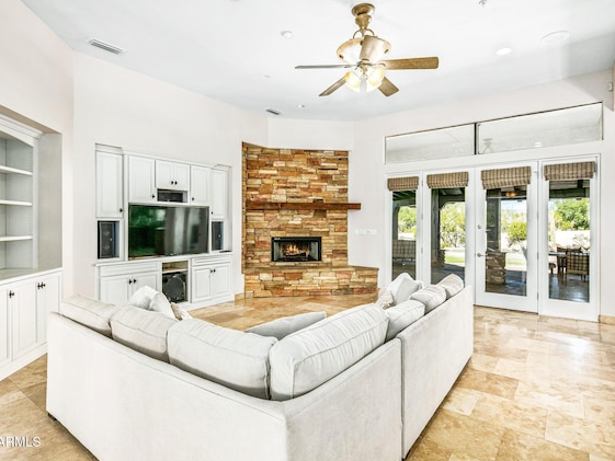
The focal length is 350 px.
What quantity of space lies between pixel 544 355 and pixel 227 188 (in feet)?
16.1

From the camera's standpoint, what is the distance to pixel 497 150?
534 cm

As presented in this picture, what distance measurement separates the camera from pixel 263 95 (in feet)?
18.1

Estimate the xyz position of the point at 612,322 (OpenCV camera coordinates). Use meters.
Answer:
(3.94, 1.19, 4.48)

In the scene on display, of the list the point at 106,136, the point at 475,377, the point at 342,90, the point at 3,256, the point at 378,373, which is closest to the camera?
the point at 378,373

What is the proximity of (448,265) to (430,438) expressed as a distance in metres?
4.12

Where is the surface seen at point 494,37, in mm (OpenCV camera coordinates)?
(2032, -2090, 3764)

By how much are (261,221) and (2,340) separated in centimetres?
421

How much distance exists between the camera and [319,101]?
5725mm

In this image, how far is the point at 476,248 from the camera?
551 cm

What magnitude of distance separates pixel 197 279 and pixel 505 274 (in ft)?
15.4

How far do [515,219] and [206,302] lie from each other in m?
4.88

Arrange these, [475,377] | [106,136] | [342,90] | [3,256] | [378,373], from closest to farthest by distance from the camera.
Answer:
[378,373] < [475,377] < [3,256] < [106,136] < [342,90]

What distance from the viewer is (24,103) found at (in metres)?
3.26

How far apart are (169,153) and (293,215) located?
99.4 inches

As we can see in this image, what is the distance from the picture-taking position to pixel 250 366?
1.33 m

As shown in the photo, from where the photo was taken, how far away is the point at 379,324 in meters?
1.80

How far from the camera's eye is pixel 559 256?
4.88 m

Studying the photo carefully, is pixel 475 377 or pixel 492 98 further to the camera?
pixel 492 98

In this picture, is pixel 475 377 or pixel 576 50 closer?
pixel 475 377

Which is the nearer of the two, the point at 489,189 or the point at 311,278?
the point at 489,189

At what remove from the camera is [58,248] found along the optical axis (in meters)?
3.87

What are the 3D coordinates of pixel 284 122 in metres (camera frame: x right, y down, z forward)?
(-0.43, -2.06, 6.66)
